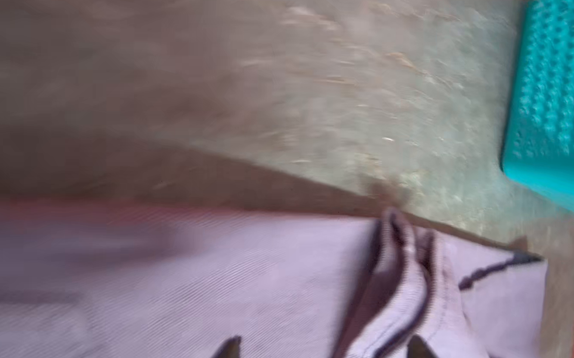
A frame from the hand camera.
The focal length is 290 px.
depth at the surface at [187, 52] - 14.3 cm.
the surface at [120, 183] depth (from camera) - 13.3 cm.
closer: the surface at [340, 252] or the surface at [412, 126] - The surface at [340, 252].
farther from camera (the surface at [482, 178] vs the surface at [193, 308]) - The surface at [482, 178].
